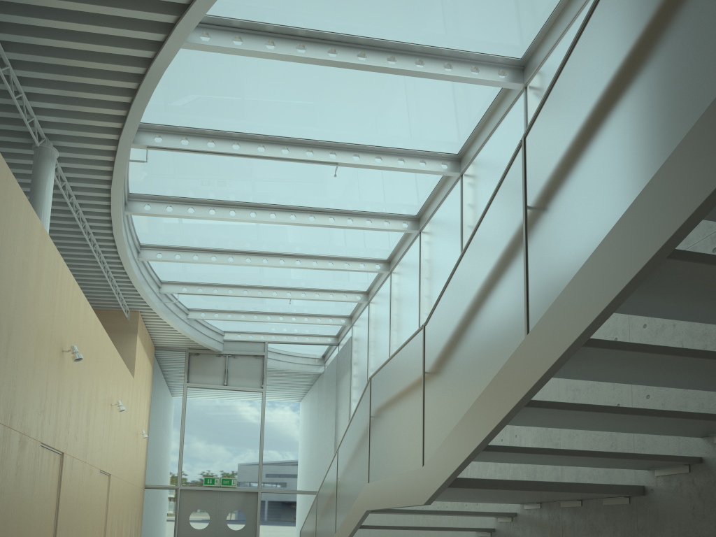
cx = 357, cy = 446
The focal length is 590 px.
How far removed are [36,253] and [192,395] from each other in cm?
953

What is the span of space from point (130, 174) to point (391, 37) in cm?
404

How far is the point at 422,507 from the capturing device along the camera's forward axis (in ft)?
28.3

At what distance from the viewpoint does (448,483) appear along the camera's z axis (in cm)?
357

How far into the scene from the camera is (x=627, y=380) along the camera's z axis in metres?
2.93

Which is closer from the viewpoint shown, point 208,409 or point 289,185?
point 289,185

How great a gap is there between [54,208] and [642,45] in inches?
309

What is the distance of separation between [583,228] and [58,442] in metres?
6.24

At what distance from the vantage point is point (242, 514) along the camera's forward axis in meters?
15.1

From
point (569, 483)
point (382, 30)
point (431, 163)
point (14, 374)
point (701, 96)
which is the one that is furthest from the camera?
point (431, 163)

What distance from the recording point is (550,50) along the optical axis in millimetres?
5757

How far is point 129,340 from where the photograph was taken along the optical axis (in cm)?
1206

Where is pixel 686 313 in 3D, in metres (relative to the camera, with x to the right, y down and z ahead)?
(1.36, -0.55, 2.46)

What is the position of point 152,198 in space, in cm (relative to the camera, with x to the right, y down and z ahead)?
(-299, -359, 862)

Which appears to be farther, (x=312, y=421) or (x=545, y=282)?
(x=312, y=421)

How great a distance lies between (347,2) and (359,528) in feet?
15.9

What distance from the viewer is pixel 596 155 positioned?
224 cm

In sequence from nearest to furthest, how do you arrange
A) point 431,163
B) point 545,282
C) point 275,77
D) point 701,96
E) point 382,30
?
point 701,96
point 545,282
point 382,30
point 275,77
point 431,163

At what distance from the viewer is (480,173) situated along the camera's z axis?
731 centimetres

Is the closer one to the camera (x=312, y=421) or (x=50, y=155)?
(x=50, y=155)

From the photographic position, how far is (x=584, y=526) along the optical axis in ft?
15.7

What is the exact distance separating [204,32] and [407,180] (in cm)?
359

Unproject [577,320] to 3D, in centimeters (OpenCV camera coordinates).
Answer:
(84, -48, 227)
